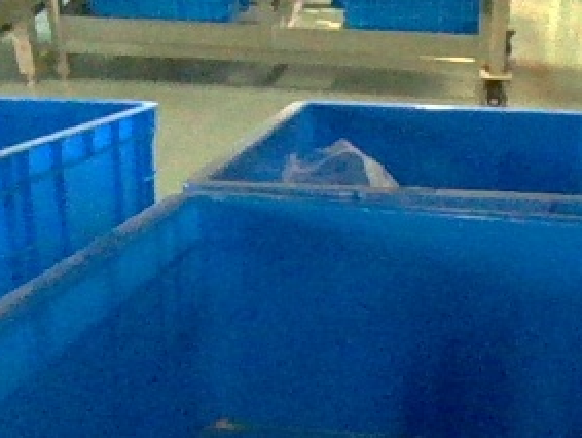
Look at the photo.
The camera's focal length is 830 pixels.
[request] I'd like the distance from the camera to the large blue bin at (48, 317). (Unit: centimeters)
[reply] 35.8 cm.
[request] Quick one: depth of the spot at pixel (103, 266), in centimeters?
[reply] 40.7 cm.
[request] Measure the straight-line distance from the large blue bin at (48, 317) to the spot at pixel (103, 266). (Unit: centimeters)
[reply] 5.4 cm.
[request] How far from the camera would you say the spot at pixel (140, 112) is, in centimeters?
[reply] 97.0 cm.
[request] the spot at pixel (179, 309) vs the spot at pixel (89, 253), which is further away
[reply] The spot at pixel (179, 309).
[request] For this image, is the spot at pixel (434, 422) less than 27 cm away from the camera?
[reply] No.
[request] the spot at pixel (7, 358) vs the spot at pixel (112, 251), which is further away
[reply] The spot at pixel (112, 251).
